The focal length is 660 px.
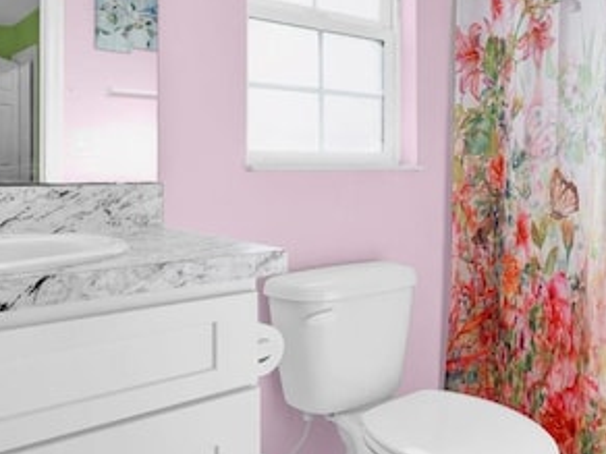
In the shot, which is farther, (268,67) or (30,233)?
(268,67)

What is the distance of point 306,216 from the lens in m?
1.95

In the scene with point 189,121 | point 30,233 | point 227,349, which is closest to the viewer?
point 227,349

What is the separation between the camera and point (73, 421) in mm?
962

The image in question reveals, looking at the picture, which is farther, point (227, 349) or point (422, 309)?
point (422, 309)

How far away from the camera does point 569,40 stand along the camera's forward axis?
1.84 m

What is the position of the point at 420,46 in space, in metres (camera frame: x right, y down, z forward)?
(0.40, -0.62, 2.18)

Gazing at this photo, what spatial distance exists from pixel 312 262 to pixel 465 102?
2.59 ft

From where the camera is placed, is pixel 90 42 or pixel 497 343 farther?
pixel 497 343

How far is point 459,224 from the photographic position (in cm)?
226

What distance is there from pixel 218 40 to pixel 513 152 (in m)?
0.97

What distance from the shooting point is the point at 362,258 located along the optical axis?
6.85ft

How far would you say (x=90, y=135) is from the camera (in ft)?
5.18

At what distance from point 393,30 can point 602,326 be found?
3.91 ft

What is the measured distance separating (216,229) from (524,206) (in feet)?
3.10

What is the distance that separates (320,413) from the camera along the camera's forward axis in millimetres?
1812

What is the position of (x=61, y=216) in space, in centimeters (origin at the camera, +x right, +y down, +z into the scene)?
(-52, -3, 154)

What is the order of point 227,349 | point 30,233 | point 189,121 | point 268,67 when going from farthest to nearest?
point 268,67
point 189,121
point 30,233
point 227,349

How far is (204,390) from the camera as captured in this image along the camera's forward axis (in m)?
1.07

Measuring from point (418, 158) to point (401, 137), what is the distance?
10 centimetres

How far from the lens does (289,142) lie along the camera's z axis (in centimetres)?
215

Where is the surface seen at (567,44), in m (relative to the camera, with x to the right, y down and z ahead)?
(0.79, -0.55, 1.84)

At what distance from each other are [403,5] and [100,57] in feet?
3.57
